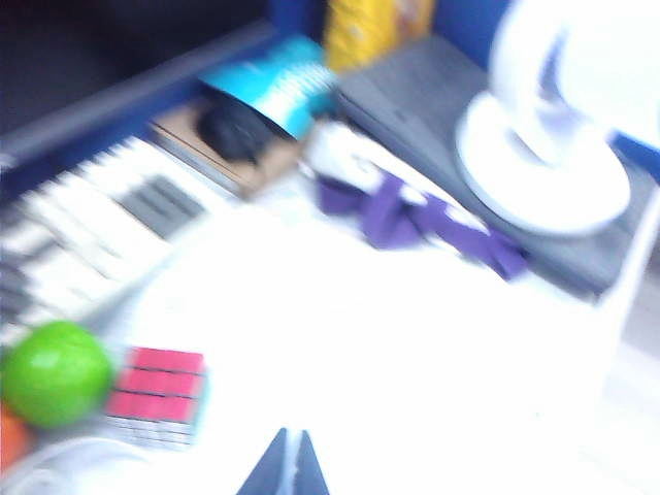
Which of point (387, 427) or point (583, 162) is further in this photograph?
point (583, 162)

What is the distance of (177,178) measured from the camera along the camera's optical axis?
513mm

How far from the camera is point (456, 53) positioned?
709 millimetres

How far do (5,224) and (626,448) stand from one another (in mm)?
1444

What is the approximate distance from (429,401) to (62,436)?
0.304 metres

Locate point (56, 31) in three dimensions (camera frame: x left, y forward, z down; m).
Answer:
(0.190, 0.315, -0.146)

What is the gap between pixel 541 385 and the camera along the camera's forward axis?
0.453 m

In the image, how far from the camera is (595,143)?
1.775ft

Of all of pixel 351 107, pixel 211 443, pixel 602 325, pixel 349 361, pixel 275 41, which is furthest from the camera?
pixel 275 41

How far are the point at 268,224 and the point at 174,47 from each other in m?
0.202

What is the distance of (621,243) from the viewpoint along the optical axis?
0.537 metres

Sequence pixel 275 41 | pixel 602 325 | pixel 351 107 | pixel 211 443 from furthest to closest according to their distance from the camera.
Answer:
pixel 275 41 > pixel 351 107 > pixel 602 325 > pixel 211 443

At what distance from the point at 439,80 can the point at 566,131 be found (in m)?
0.194

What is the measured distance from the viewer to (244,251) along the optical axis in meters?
0.504

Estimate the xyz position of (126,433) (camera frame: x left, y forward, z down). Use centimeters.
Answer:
(16.7, 36.9, 14.5)

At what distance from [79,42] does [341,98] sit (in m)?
0.314

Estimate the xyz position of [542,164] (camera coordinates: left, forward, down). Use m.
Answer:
(-0.223, 0.515, -0.092)

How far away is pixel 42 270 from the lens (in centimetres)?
41.8

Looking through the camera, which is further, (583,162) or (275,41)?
(275,41)

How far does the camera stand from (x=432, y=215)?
1.737ft

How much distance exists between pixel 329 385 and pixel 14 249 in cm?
30.7

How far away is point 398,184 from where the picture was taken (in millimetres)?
532
